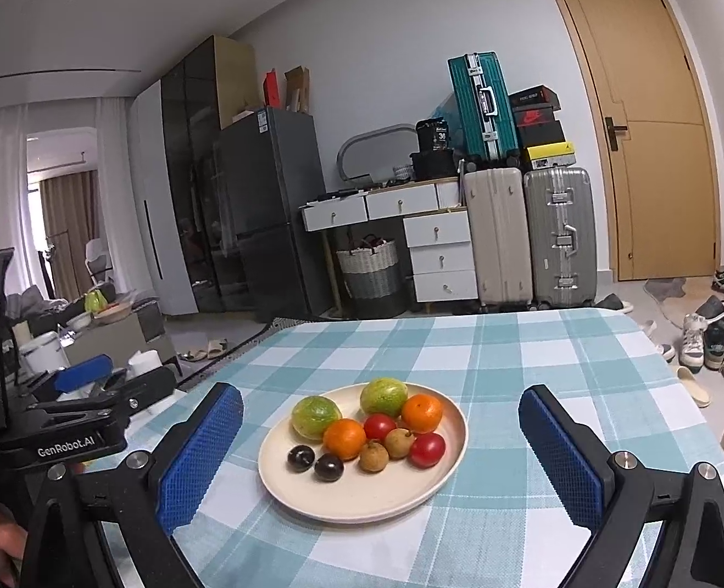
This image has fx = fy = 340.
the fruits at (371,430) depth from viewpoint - 29.7cm
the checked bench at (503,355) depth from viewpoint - 43.2cm
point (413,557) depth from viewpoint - 18.0cm
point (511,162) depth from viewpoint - 148.8cm
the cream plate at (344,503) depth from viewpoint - 24.1cm
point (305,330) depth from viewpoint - 69.5cm
